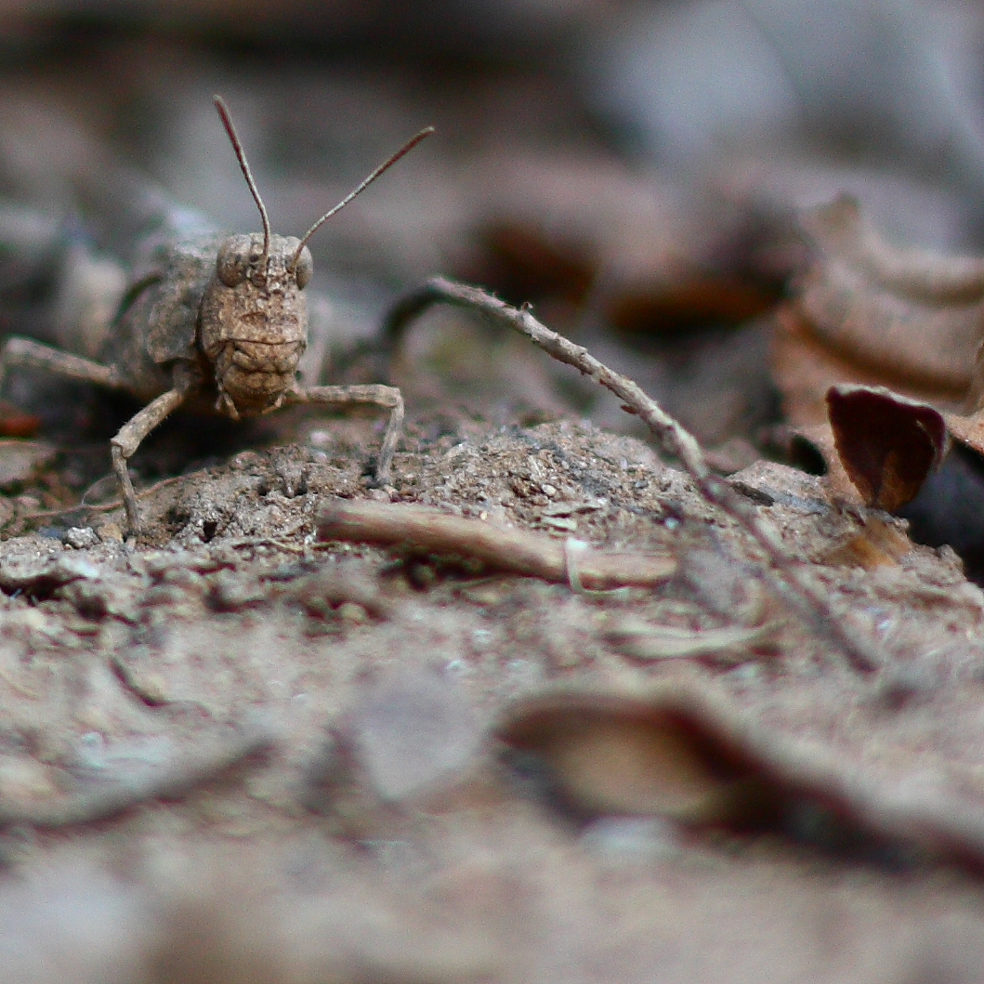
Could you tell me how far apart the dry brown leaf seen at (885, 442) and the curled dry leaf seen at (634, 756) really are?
Roughly 2.7 cm.
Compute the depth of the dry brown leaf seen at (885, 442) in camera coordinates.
Estimated at 7.9 cm.
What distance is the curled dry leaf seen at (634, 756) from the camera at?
6.0 cm or so.
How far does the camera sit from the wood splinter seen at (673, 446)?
The wood splinter seen at (673, 446) sits about 7.5 cm away.
